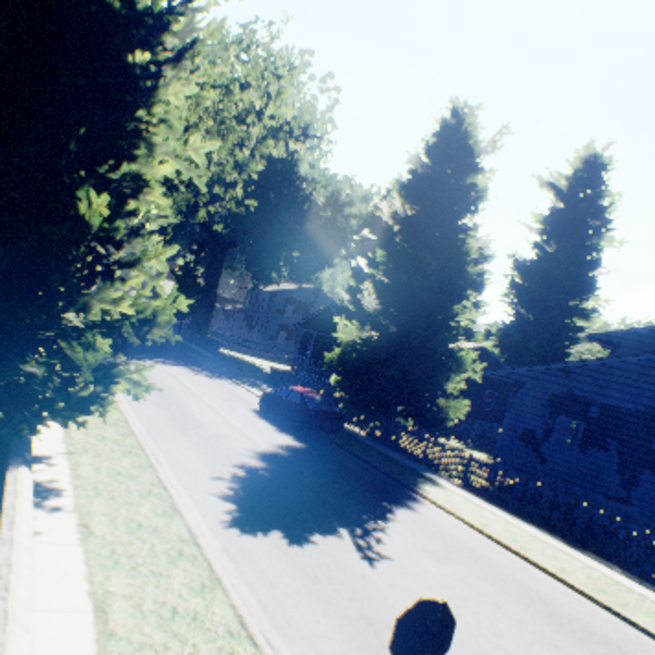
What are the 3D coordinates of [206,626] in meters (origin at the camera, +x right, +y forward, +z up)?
(-1.52, 7.18, -3.72)

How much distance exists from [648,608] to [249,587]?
975 cm

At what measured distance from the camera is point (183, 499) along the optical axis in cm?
1189

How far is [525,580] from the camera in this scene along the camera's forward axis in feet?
43.6

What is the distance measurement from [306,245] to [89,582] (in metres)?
55.4

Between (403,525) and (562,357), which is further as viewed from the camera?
(562,357)

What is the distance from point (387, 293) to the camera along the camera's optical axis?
26424 millimetres

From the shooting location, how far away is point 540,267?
2008 inches

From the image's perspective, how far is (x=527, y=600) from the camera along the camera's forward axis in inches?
472

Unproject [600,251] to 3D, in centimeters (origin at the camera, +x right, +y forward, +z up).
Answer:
(2286, 5209, 641)

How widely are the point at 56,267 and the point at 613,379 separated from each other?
2070 cm

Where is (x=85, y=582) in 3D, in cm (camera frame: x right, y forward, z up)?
(-314, 732, -329)

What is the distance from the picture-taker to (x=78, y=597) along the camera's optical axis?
6931 mm

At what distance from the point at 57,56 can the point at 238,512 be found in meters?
9.49

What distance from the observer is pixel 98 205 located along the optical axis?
855 cm

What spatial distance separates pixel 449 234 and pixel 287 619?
19839mm

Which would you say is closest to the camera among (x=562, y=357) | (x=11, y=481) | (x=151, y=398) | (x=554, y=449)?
(x=11, y=481)

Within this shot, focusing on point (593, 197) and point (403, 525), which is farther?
point (593, 197)

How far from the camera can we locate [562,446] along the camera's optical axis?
99.8ft

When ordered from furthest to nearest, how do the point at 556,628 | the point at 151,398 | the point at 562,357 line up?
the point at 562,357 → the point at 151,398 → the point at 556,628

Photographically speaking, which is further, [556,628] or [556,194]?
[556,194]

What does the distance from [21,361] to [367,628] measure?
688cm

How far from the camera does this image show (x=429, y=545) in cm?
1374
